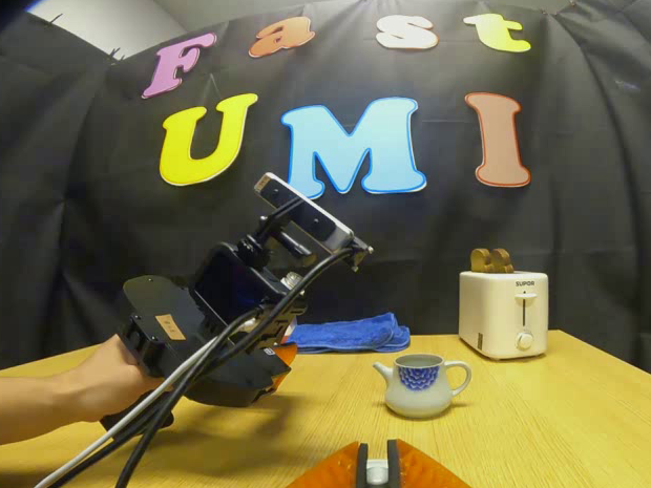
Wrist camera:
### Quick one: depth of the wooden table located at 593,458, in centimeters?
15.6 cm.

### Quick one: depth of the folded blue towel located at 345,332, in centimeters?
68.1 cm.

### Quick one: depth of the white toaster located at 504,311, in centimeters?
48.2 cm.

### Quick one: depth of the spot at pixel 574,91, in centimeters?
69.0 cm.

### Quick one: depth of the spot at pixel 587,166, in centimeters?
65.9 cm.

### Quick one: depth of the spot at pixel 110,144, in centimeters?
89.1 cm.

